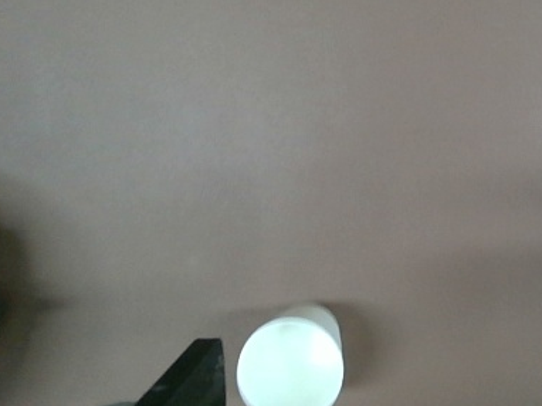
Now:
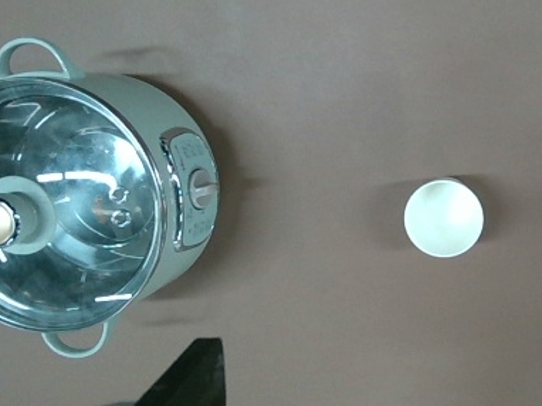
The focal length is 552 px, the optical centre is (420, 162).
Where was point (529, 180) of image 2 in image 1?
[415, 310]
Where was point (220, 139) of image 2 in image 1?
[9, 244]
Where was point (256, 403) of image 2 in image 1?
out of view
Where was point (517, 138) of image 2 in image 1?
[400, 257]
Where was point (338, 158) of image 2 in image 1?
[169, 274]
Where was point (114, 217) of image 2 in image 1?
out of view
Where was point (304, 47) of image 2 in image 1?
[134, 130]
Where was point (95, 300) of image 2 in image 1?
out of view
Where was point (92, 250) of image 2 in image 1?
out of view
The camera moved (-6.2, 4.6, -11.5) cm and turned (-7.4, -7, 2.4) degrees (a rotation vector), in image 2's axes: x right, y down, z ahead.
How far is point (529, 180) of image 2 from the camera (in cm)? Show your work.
In image 1: (415, 310)
Lens distortion: small
Corrected for the turn = (415, 310) rotated by (7.4, 7, -2.4) degrees = (487, 235)
Shift in y = 235 - 180 = 55 px
Pixels from centre = 235 - 162 = 73 px
Depth = (focal length · move down - pixels from centre · move ahead) / shift = (552 · 4.6 - 73 · (-11.5)) / 55 = (2539.2 - (-839.5)) / 55 = 3378.7 / 55 = 61.4 cm
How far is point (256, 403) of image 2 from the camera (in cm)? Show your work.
In image 1: out of view, so can't triangulate
Estimated depth ≈ 66.8 cm
